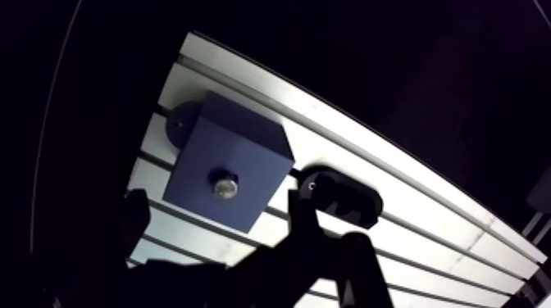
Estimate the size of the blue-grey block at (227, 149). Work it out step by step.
Physical span ≈ 9.5 cm
Opposite edges: (197, 213), (247, 109)
Span in the image = √((247 − 197)² + (213 − 109)²) = 115 px
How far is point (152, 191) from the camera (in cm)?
30.5
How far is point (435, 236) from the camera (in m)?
0.39
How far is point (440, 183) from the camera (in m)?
0.34
